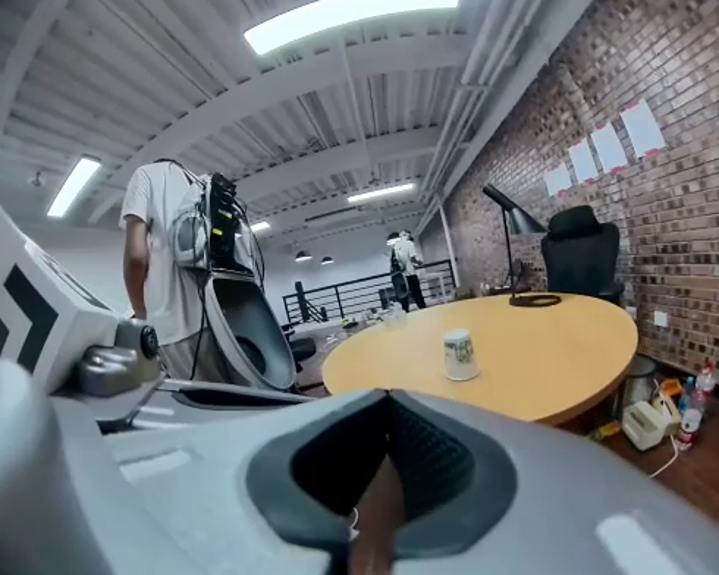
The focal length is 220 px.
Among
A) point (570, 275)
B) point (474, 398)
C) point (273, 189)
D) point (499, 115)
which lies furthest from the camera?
point (273, 189)

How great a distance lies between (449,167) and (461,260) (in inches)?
80.71

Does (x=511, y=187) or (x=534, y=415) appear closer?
(x=534, y=415)

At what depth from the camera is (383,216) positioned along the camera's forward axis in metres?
5.333

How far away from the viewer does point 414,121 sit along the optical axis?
8.793ft

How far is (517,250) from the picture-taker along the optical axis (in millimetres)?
2323

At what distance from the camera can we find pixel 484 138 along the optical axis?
231.5cm

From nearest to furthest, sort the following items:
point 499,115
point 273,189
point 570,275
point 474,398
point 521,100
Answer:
point 474,398
point 570,275
point 521,100
point 499,115
point 273,189

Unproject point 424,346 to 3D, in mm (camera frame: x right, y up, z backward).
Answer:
(199, -186, -650)

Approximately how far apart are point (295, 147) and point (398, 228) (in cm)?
325.0

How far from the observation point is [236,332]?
81.1cm

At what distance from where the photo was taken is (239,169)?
3066 millimetres

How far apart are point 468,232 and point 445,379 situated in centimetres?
411.4

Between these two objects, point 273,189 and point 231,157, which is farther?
point 273,189

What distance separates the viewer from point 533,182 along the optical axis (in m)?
1.692

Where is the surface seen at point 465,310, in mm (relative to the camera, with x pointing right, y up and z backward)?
(495, -110, -953)

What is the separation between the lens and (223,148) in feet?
8.177

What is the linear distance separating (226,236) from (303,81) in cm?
159.5

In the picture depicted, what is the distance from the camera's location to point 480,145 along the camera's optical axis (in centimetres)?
250.4

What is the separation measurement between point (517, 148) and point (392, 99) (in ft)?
5.296

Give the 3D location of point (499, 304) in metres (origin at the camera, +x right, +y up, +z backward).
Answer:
(0.628, -0.081, -0.871)

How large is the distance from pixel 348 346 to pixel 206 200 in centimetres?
82.0

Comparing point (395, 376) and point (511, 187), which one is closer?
point (395, 376)
